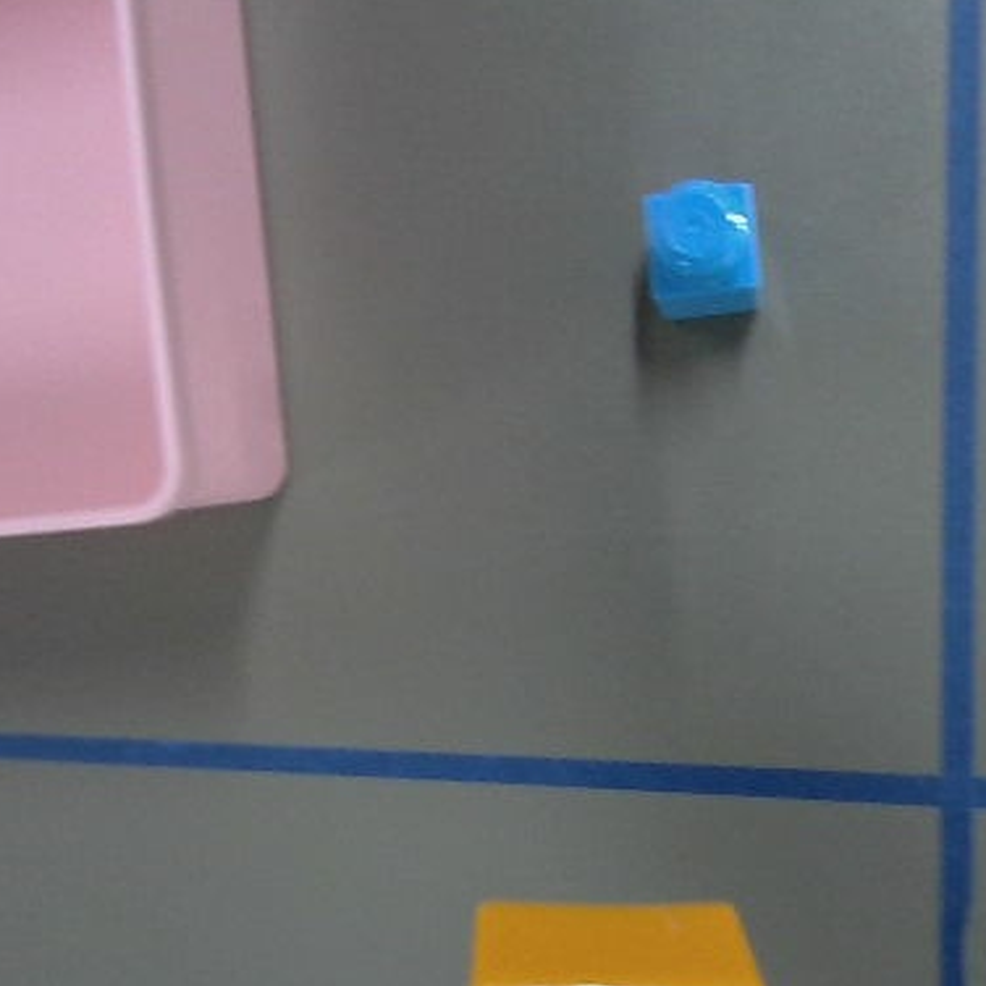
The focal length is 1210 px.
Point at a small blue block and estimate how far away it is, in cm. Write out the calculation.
Location: (704, 221)
Opposite edges: (649, 253), (759, 244)
Apparent size = √((759 − 649)² + (253 − 244)²) = 110 px
True size ≈ 3.2 cm
Depth = focal length × true size ÷ apparent size = 1210 × 3.2 ÷ 110 = 35.2 cm
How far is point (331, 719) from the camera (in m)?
0.43
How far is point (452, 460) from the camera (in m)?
0.41
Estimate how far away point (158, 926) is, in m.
0.44
